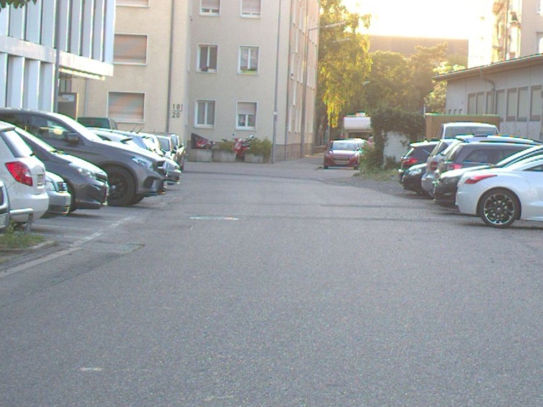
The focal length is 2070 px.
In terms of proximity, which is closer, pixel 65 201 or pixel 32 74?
pixel 65 201

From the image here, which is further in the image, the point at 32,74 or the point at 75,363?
the point at 32,74

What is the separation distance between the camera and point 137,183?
39.8 metres

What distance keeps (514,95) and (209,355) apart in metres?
55.4

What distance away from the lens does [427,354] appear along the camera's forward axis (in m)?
14.4

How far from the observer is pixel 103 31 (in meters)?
75.4

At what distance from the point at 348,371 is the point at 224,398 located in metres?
1.64

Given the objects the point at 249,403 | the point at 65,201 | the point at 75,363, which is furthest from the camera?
the point at 65,201

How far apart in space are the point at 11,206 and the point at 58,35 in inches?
1707

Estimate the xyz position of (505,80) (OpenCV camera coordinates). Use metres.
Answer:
(8.05, -4.19, 70.89)

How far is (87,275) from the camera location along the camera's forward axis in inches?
849

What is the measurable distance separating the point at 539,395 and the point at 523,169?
23424 millimetres

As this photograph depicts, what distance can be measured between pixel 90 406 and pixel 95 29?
6202cm

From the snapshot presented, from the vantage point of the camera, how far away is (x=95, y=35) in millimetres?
72844

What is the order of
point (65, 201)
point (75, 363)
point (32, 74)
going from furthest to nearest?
point (32, 74)
point (65, 201)
point (75, 363)

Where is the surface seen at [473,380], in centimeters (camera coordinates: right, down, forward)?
(126, 109, 1284)

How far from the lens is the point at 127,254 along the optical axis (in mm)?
25025

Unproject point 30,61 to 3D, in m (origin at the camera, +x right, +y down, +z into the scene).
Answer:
(-7.20, -4.22, 62.27)

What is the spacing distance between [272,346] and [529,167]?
21.3 m

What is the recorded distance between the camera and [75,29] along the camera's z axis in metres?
67.6

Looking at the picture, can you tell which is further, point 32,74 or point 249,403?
point 32,74

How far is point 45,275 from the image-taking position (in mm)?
20975

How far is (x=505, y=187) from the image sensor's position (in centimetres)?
3504
